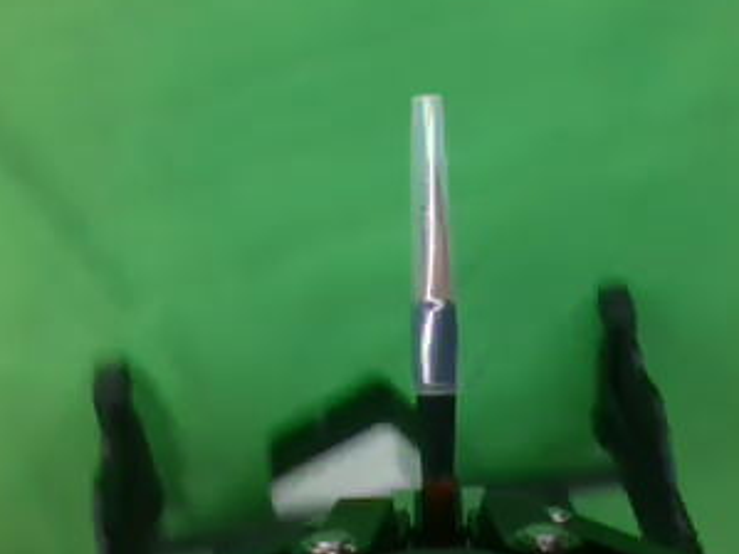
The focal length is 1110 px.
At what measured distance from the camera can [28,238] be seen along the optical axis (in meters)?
0.506

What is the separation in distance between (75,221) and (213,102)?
0.087 meters

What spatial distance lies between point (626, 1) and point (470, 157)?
0.100 metres

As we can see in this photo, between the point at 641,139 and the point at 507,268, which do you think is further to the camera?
the point at 507,268

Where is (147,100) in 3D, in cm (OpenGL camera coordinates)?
(-9.1, 7.2, -46.1)

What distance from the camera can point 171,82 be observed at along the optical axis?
0.456m

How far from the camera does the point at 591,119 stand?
0.496 meters

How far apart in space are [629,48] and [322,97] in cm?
13.3

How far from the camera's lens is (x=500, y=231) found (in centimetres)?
53.8

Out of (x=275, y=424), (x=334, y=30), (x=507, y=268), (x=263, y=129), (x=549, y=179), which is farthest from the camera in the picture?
(x=275, y=424)

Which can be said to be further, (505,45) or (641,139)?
(641,139)

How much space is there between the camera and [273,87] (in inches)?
18.21

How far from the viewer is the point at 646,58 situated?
47.3cm

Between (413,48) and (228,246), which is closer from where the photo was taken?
(413,48)

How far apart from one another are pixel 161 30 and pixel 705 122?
24.7cm

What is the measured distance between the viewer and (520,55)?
0.465 meters

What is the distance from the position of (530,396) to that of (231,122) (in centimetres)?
21.5

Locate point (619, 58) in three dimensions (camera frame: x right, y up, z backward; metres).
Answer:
(0.108, 0.094, -0.471)

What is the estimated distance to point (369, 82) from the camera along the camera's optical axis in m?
0.466

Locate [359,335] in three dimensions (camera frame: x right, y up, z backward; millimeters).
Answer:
(-5, -29, -570)

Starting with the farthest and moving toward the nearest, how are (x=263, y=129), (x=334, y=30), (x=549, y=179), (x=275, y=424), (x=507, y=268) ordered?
(x=275, y=424) > (x=507, y=268) > (x=549, y=179) > (x=263, y=129) > (x=334, y=30)

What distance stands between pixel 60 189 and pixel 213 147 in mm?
68

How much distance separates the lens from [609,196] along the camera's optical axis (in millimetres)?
532
